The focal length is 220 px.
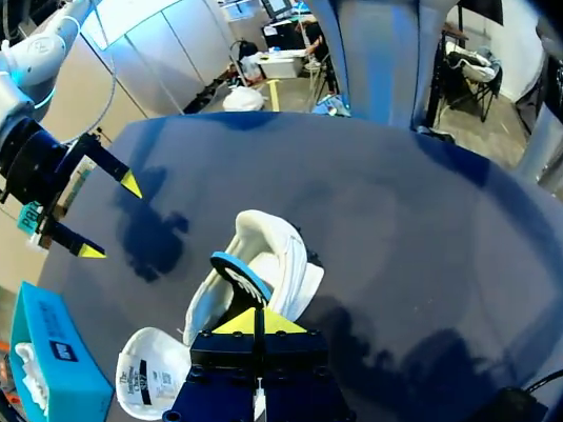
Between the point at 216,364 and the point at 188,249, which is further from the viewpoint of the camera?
the point at 188,249

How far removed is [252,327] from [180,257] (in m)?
0.27

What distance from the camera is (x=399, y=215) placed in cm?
27.2

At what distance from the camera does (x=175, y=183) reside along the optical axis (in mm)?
413

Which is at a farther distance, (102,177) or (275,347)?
(102,177)

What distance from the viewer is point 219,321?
211 millimetres

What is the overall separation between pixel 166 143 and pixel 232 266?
48.2 centimetres

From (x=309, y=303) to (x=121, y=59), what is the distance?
2243 millimetres

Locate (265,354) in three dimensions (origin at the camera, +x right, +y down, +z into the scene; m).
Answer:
(-0.005, 0.052, 0.070)

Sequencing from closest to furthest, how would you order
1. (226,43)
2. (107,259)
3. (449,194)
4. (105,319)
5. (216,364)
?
(216,364)
(449,194)
(105,319)
(107,259)
(226,43)

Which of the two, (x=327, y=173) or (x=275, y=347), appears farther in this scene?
(x=327, y=173)

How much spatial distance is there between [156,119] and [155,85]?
5.152ft

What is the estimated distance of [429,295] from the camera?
0.692 feet

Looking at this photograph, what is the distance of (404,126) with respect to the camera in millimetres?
653

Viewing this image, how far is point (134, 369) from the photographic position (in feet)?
0.32

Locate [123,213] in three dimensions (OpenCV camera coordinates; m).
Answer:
(-0.361, 0.000, 0.420)

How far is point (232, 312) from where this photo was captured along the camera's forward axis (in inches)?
8.89

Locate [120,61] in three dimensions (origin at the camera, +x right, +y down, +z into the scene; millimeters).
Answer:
(-1346, -1355, 1222)

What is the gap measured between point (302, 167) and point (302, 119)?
130 mm

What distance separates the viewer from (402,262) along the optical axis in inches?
9.49

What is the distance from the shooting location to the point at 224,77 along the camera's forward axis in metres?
2.30

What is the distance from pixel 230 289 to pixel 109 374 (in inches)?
12.91

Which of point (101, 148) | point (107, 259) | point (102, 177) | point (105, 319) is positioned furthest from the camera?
point (102, 177)
